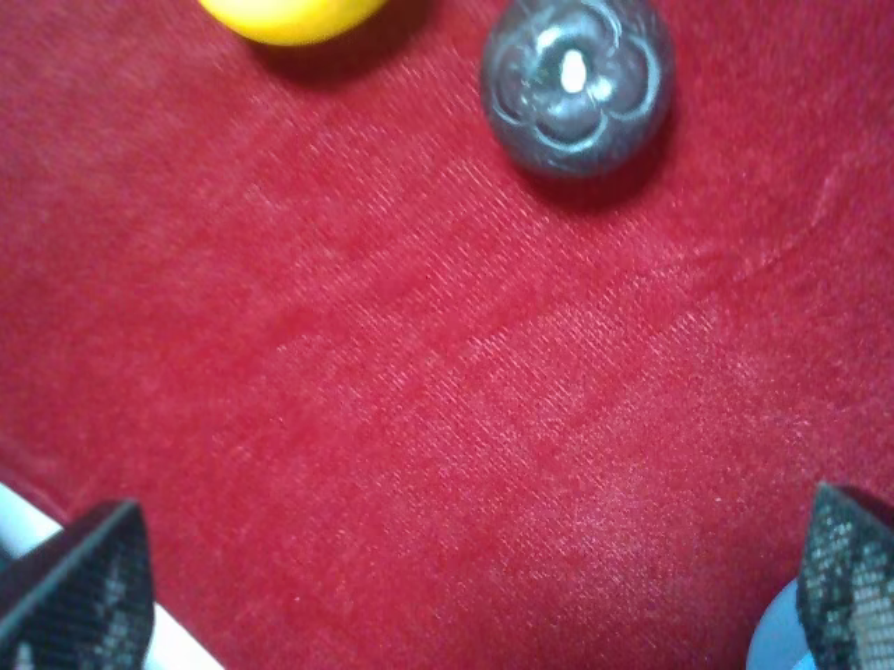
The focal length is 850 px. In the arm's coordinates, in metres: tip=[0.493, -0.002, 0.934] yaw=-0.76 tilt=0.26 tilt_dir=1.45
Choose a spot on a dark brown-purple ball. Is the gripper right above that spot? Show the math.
Dark brown-purple ball: at (576, 70)
Spot straight below the gripper: (523, 318)
Offset right in the image ~ 0.015 m
Offset up in the image ~ 0.080 m
Image right, in the arm's axes = (cos(yaw), sin(yaw)) = (cos(-0.76), sin(-0.76)) = (0.725, -0.689)
Image up, in the arm's axes = (-sin(yaw), cos(yaw)) = (0.689, 0.725)
Move = offset right * image right + offset up * image up = 0.015 * (0.725, -0.689) + 0.080 * (0.689, 0.725) = (0.066, 0.048) m
Goal = tip + move = (0.493, -0.002) + (0.066, 0.048) = (0.559, 0.046) m
Distance to move = sqrt(0.066**2 + 0.048**2) = 0.082 m
Lined up (within 0.02 m)? 0.082 >= 0.02, so no
